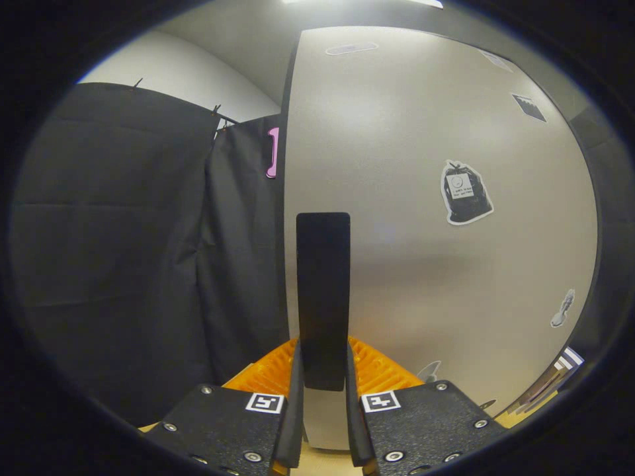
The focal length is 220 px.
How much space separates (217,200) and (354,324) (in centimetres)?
103.4

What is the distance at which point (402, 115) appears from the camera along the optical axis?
0.130m

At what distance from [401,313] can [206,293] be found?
1.073 metres

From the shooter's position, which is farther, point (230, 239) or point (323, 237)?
point (230, 239)

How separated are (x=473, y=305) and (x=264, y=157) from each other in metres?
1.074

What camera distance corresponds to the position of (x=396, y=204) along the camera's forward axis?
5.30 inches

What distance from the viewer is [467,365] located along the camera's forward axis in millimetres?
115

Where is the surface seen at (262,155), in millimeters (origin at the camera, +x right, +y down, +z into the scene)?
(-278, -472, 988)

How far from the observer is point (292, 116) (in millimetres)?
153

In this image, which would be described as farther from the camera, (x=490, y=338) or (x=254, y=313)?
(x=254, y=313)

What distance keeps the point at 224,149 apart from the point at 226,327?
3.576 feet

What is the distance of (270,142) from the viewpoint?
984 millimetres

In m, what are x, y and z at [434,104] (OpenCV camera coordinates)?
(0.090, -0.124, 0.120)

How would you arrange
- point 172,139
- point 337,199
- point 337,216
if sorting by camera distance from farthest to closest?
point 172,139
point 337,199
point 337,216

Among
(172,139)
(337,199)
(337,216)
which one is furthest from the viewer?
(172,139)

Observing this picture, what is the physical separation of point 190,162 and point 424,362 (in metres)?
1.276

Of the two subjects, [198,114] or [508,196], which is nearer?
[508,196]

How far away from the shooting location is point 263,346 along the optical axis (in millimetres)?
857

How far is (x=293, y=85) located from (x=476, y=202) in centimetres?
19.1

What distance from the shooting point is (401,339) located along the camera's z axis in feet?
0.436

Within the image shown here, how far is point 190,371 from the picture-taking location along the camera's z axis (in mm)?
699

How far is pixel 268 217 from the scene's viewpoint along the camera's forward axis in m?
0.953

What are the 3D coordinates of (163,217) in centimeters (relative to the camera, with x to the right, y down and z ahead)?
(-73.3, -11.8, 83.5)
